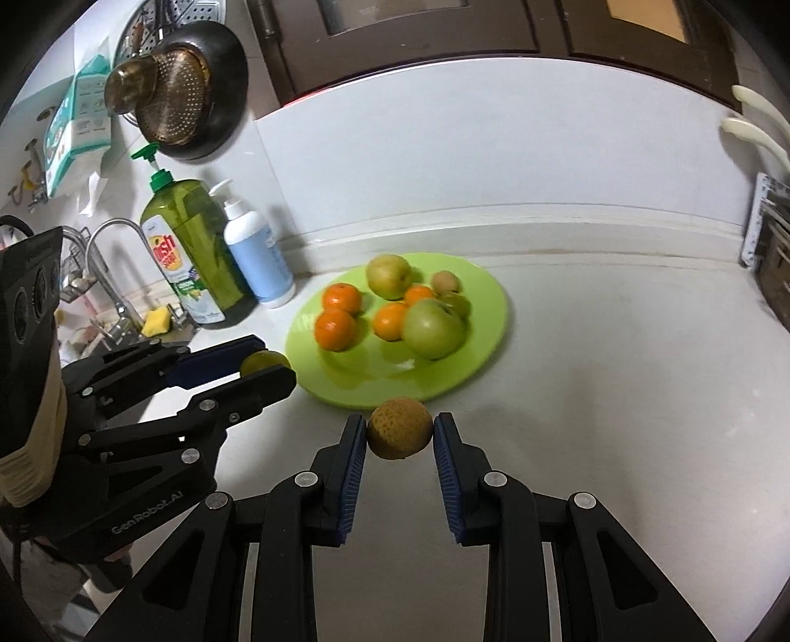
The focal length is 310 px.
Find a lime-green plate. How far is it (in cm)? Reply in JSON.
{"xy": [489, 297], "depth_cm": 28.2}
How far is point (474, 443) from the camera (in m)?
0.201
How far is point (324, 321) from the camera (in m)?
0.280
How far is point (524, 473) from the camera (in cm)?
17.5
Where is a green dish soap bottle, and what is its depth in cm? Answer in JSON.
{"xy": [198, 257], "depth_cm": 32.0}
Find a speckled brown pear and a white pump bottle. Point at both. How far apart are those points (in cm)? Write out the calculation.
Speckled brown pear: pixel (400, 427), depth ≈ 11.4 cm
White pump bottle: pixel (259, 255), depth ≈ 34.3 cm
Difference in the image plane ≈ 22.4 cm
Depth difference = 34.3 - 11.4 = 22.9 cm
Distance = √(difference in the image plane² + depth difference²) = √(22.4² + 22.9²) = 32.0 cm
